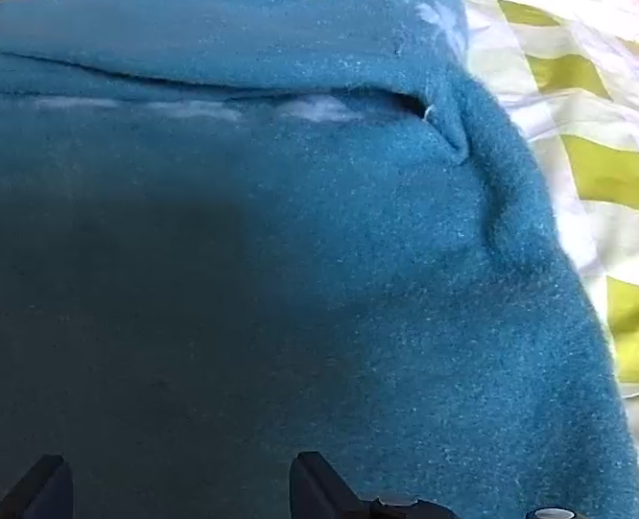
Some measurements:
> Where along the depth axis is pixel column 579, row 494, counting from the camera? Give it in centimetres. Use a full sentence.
In this image, the depth of pixel column 579, row 494 is roughly 19.9 cm.
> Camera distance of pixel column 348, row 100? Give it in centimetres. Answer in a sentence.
The camera's distance to pixel column 348, row 100 comes out to 40.5 cm.
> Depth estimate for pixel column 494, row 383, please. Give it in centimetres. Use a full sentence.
Seen from the camera, pixel column 494, row 383 lies at a depth of 23.9 cm.
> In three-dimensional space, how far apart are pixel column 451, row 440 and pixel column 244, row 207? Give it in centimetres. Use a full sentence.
The segment joining pixel column 451, row 440 and pixel column 244, row 207 has a length of 14.6 cm.
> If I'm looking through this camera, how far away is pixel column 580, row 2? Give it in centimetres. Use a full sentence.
Along the camera's viewing axis, pixel column 580, row 2 is 56.8 cm out.
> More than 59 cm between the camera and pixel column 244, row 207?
no
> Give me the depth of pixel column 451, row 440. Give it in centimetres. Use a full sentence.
Seen from the camera, pixel column 451, row 440 lies at a depth of 22.2 cm.
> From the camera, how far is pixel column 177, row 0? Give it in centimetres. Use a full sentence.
Looking through the camera, pixel column 177, row 0 is about 48.0 cm away.
